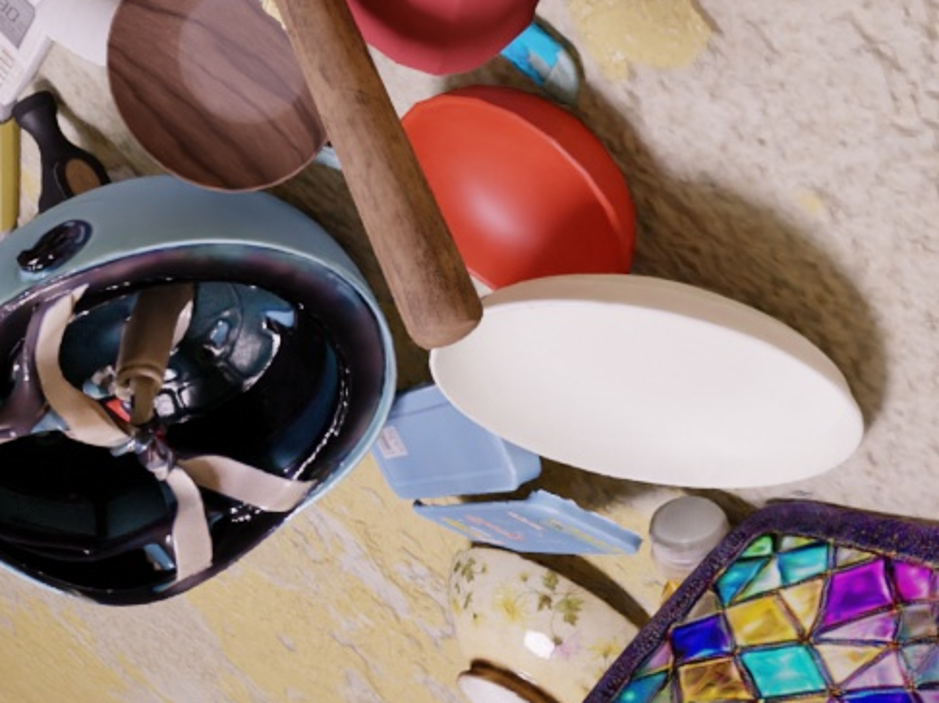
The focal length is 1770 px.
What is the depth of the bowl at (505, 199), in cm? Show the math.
Endpoints: (406, 112), (628, 271)
Real size ≈ 12.0 cm
Apparent size = √((628 − 406)² + (271 − 112)²) = 273 px
Depth = focal length × real size / apparent size = 1770 × 12.0 / 273 = 77.8 cm
